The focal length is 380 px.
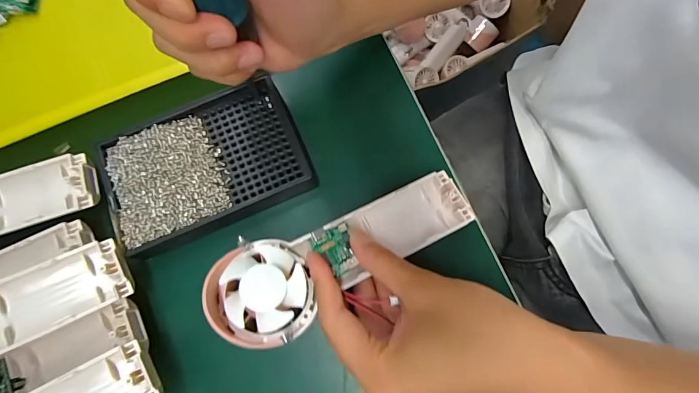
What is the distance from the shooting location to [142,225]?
0.256m

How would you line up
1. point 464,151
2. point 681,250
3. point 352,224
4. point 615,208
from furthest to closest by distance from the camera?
point 464,151 > point 615,208 > point 681,250 > point 352,224

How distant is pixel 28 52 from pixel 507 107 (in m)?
0.443

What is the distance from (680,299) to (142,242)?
0.394 m

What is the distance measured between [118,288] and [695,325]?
16.07 inches

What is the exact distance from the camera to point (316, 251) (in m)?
0.242

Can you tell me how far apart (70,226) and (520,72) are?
424 mm

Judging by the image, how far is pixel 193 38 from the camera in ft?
0.574

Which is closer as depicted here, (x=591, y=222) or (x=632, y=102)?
(x=632, y=102)

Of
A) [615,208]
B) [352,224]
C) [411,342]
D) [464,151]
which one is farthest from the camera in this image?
[464,151]

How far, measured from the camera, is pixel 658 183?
0.949 feet

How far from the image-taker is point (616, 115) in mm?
307

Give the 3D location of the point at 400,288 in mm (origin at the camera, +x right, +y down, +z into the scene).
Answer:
(28, 51, 208)

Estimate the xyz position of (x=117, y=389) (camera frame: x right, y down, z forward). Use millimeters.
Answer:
(-139, 115, 224)

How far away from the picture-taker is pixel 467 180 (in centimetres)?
37.6

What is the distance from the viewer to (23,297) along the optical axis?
9.15 inches

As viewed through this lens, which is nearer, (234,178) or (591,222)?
(234,178)

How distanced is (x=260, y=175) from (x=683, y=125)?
0.984ft

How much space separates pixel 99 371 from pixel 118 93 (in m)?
0.188

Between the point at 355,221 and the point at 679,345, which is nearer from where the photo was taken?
the point at 355,221

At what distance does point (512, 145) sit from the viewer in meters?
0.382

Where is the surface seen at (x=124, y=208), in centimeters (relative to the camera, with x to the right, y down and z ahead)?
(-15.5, 0.8, 26.0)

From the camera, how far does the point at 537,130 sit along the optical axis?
14.46 inches
